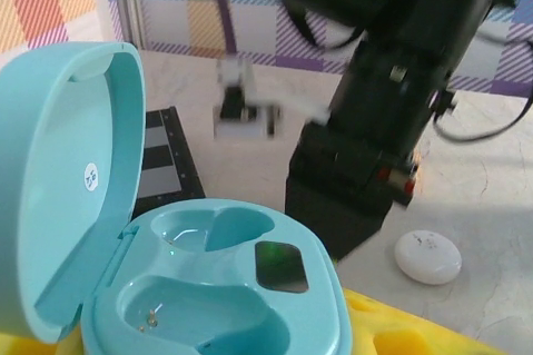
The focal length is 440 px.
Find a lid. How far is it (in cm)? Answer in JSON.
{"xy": [55, 139], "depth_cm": 7.2}
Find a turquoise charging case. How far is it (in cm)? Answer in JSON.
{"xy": [205, 303], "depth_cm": 6.8}
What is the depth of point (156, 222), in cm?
8.9
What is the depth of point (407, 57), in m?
0.234
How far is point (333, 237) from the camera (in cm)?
25.3
